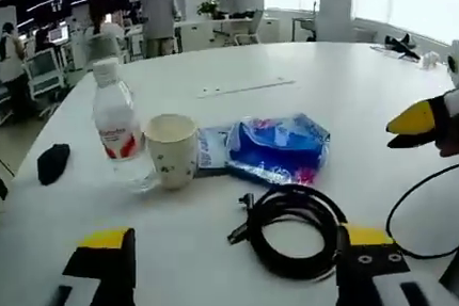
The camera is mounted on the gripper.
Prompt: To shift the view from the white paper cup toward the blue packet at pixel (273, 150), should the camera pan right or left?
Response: right

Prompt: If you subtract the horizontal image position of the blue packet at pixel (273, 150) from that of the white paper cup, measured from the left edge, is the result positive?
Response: no

